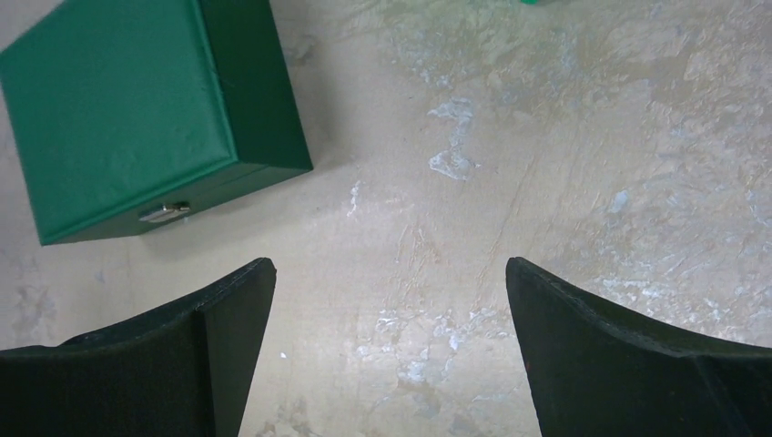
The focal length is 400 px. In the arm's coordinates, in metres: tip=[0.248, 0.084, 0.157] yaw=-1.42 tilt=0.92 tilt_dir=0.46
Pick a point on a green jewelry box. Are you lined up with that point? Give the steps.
Green jewelry box: pixel (146, 81)
Where the gripper would land if lowered vertically: (469, 238)
Offset right in the picture ≈ -0.204 m
Offset up in the picture ≈ 0.111 m
Picture right, in the arm's axes = (cos(yaw), sin(yaw)) = (cos(-1.42), sin(-1.42)) = (0.150, -0.989)
Picture up, in the arm's axes = (-sin(yaw), cos(yaw)) = (0.989, 0.150)
Move = offset right × picture right + offset up × picture up = -0.204 × (0.150, -0.989) + 0.111 × (0.989, 0.150) = (0.079, 0.218) m
Goal = tip + move = (0.248, 0.084) + (0.079, 0.218) = (0.327, 0.302) m
Distance to move = √(0.079² + 0.218²) = 0.232 m
Lined up (within 0.02 m)? 0.232 ≥ 0.02, so no
